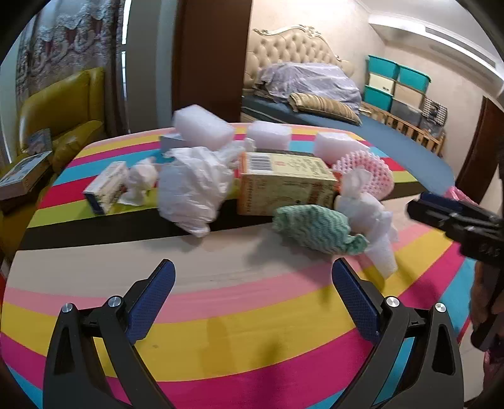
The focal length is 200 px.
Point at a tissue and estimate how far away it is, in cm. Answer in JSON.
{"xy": [270, 135], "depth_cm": 27.6}
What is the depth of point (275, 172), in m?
0.185
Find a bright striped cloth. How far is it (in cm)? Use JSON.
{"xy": [252, 327], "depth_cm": 12.3}
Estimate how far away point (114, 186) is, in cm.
20.1
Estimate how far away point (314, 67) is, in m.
1.499
